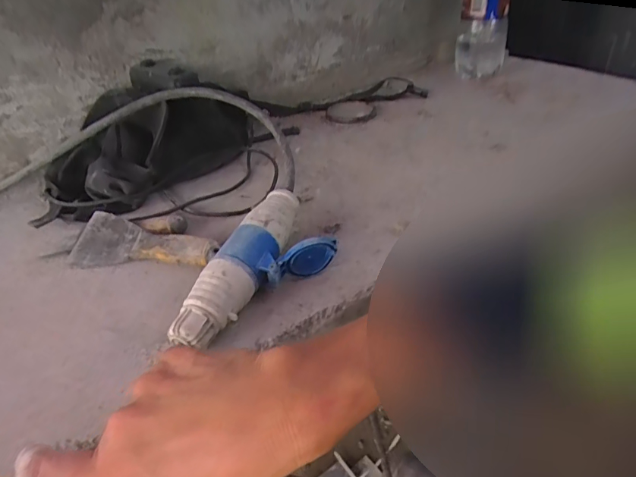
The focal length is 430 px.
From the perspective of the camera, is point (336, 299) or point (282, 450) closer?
point (282, 450)

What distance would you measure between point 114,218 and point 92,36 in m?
0.282

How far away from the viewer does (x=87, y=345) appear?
371mm

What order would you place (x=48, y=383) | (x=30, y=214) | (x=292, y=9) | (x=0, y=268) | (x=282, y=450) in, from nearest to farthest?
(x=282, y=450), (x=48, y=383), (x=0, y=268), (x=30, y=214), (x=292, y=9)

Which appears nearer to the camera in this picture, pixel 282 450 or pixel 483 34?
pixel 282 450

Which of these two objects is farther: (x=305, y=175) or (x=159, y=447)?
(x=305, y=175)

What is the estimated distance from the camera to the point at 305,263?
16.06 inches

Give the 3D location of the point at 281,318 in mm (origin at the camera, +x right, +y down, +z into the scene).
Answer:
(-32, 70, 373)

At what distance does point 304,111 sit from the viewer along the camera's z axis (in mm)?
800

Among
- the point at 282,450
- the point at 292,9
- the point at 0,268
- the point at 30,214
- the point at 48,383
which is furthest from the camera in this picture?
the point at 292,9

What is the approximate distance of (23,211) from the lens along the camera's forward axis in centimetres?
58.3

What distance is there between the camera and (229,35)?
0.676m

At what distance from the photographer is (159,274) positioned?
1.433 ft

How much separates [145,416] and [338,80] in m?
0.746

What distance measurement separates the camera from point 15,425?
12.23 inches

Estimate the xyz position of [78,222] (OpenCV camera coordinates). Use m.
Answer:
(-0.307, -0.020, 0.541)

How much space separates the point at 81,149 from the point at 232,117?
216 mm

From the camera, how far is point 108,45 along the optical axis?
1.974 ft

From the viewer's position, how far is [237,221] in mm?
514

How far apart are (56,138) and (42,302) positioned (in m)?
0.303

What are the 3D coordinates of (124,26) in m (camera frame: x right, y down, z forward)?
(-0.276, -0.302, 0.599)

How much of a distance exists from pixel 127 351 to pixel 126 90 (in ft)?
1.414

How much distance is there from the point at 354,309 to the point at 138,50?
0.518 m
